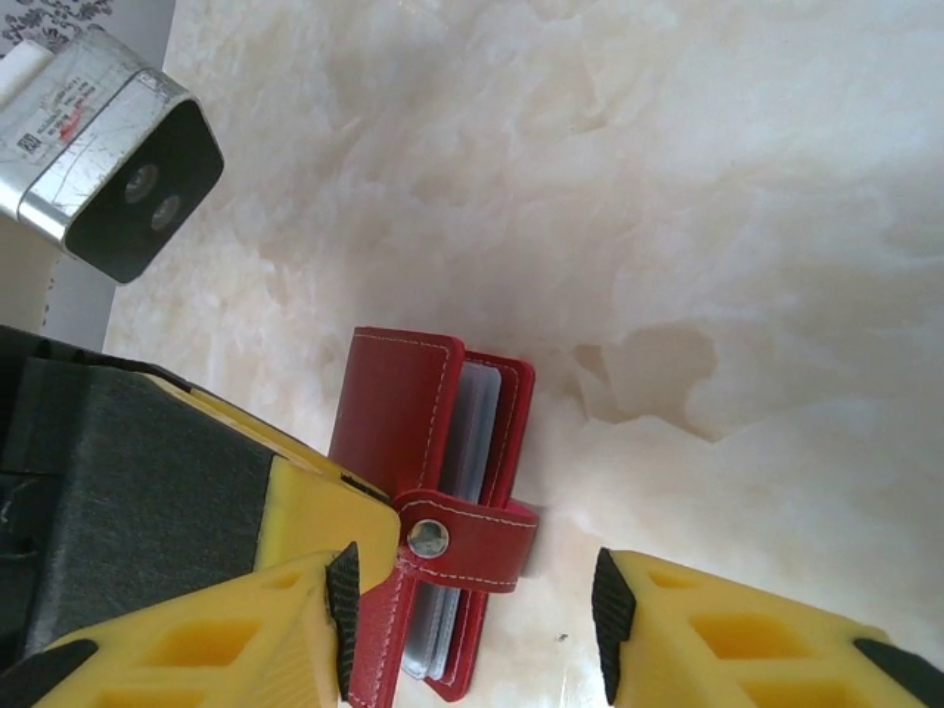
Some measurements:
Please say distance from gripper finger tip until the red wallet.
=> 0.085 m
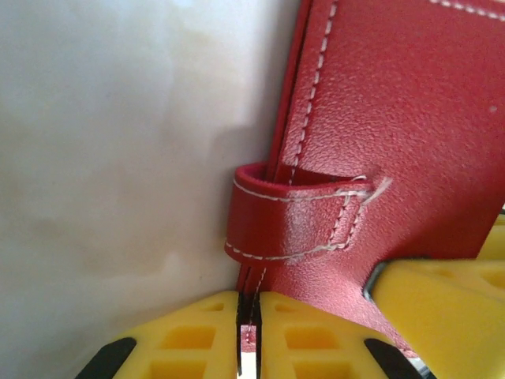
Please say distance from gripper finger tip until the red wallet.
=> 0.055 m
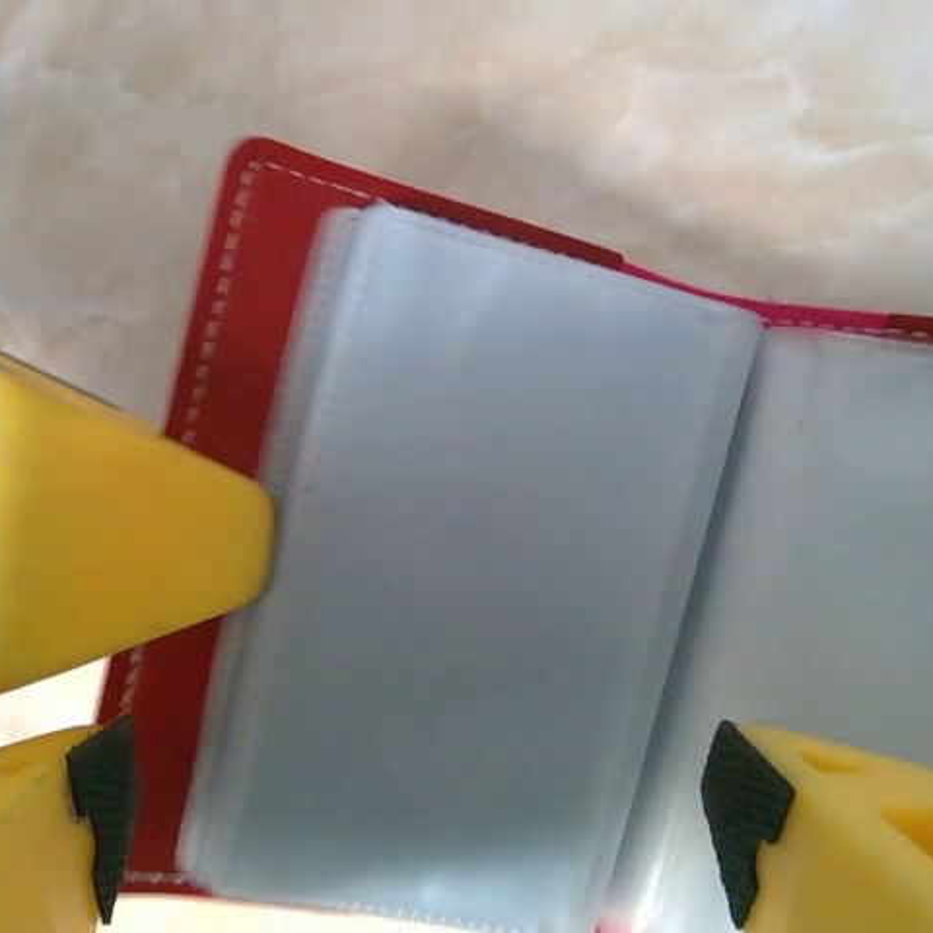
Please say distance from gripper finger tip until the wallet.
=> 0.044 m
